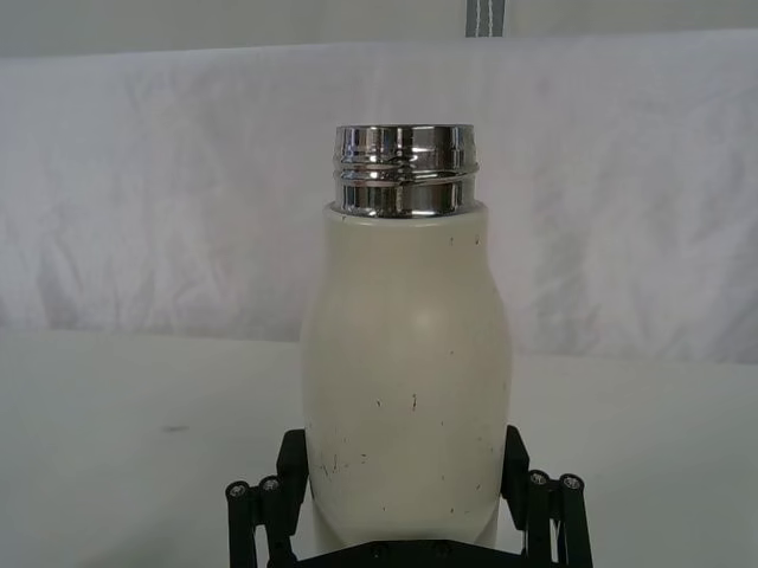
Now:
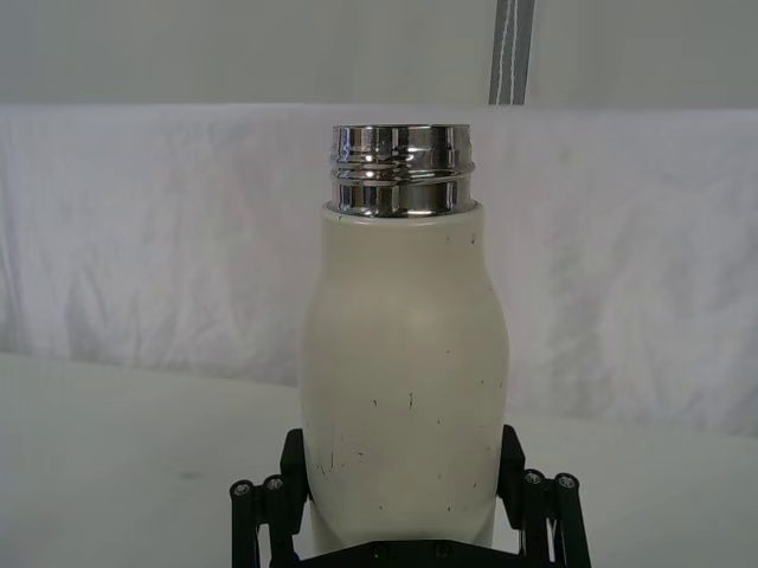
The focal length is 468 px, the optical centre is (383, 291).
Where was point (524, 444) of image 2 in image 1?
[512, 382]
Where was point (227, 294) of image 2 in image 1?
[205, 252]
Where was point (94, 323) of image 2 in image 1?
[69, 291]
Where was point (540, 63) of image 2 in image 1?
out of view
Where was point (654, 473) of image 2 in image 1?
[640, 402]
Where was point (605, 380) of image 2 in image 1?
[591, 317]
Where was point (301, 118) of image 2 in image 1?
[267, 60]
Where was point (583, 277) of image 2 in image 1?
[567, 214]
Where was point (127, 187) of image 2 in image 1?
[89, 145]
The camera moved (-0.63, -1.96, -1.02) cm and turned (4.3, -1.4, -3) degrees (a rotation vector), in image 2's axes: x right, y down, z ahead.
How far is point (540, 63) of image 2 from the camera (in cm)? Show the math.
In image 1: out of view, so can't triangulate
Depth by eye ~ 66.9 cm
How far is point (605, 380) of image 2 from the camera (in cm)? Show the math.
In image 1: (591, 317)
Lens distortion: small
Without the rotation = (591, 317) rotated by (-4.3, 1.4, 3) degrees = (604, 364)
Parallax in y = 364 - 380 = -16 px
Pixels from centre = 364 - 291 = 73 px
Depth = (focal length * move down - pixels from centre * move ahead) / parallax = (468 * (-1.96) - 73 * (-1.02)) / (-16) = (-917.28 - (-74.46)) / (-16) = -842.82 / (-16) = 52.7 cm
